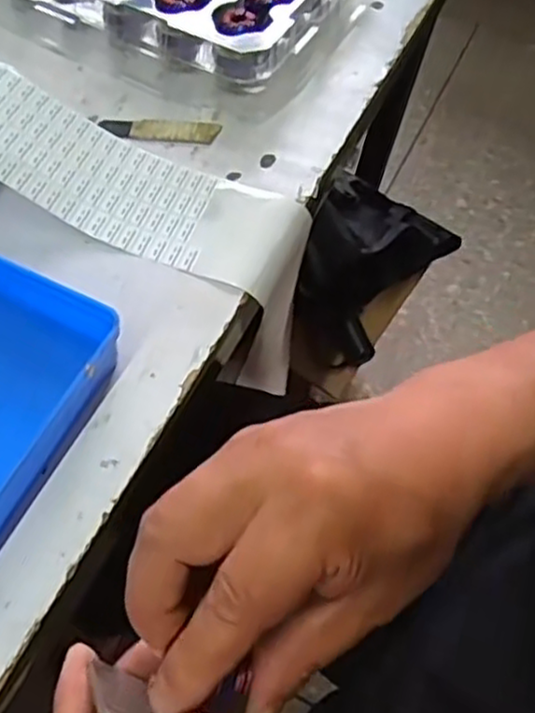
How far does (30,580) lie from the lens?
0.364 m

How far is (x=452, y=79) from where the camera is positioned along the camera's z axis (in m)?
1.614

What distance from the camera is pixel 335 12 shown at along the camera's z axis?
0.575 meters

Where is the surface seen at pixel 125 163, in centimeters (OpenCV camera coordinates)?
(-10.4, -14.2, 49.7)

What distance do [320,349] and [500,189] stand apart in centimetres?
85.5

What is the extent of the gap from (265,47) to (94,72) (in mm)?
154

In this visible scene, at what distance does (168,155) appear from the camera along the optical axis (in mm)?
511

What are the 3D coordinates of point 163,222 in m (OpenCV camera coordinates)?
(-0.073, -0.095, 0.485)

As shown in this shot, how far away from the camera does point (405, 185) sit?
5.390 ft

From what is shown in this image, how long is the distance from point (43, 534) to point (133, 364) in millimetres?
109

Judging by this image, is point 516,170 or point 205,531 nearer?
point 205,531

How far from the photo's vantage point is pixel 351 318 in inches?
34.40

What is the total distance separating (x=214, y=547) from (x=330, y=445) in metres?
0.054

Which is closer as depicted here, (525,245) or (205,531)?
(205,531)

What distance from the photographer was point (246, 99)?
53.6 cm

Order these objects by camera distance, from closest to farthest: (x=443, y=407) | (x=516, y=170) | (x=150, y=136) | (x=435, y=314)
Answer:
(x=443, y=407)
(x=150, y=136)
(x=435, y=314)
(x=516, y=170)

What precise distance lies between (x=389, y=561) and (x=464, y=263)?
49.52 inches

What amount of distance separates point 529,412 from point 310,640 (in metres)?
0.124

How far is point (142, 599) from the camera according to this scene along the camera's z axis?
0.850 ft

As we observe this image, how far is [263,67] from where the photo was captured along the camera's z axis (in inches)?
20.83

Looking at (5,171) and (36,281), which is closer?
(36,281)

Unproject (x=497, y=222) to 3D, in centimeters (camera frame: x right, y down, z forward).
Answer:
(47.6, -28.4, 148.3)

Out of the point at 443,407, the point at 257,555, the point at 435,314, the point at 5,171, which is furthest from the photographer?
the point at 435,314
